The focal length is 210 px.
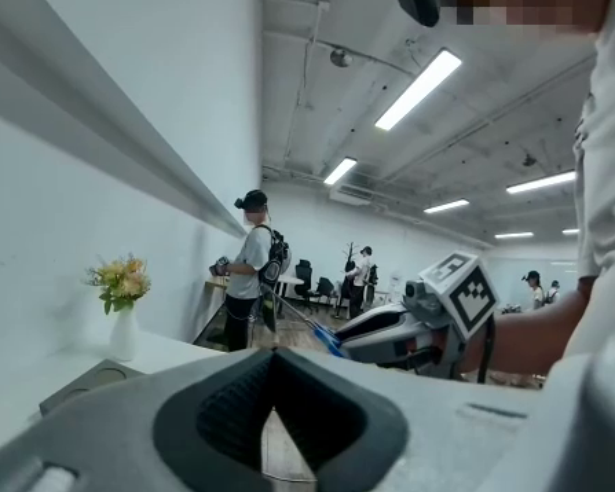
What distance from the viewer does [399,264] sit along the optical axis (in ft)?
18.07

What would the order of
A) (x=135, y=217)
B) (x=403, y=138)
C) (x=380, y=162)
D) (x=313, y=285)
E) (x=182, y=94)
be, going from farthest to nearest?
(x=313, y=285), (x=380, y=162), (x=403, y=138), (x=135, y=217), (x=182, y=94)

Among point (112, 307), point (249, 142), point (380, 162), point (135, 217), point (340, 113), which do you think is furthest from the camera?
point (380, 162)

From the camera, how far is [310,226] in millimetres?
5031

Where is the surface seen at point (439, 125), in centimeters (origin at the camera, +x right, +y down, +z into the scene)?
(199.4, -175.7, 266.7)

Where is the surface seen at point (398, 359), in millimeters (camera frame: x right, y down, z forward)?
(104, 124, 210)

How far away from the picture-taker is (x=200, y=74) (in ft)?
2.11

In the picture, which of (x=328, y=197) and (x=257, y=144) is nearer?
(x=257, y=144)

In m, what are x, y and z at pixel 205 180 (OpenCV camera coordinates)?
(-0.562, -0.376, 1.053)

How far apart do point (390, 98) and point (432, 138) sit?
3.843ft

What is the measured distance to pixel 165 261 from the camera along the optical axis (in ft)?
3.40

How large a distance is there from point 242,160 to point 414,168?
3.58 m

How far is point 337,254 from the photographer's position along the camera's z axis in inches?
202.83

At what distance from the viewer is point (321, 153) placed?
391.1cm

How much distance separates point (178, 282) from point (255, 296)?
59.5 cm

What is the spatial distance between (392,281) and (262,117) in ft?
16.02

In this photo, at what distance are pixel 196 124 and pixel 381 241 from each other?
5.26 meters

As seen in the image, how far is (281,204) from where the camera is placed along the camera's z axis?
490.6cm

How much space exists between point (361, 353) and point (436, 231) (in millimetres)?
6671

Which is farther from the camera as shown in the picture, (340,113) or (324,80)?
(340,113)

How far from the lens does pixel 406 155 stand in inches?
143.66

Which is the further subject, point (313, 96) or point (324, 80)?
point (313, 96)

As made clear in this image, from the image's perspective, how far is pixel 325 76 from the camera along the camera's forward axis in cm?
206.9
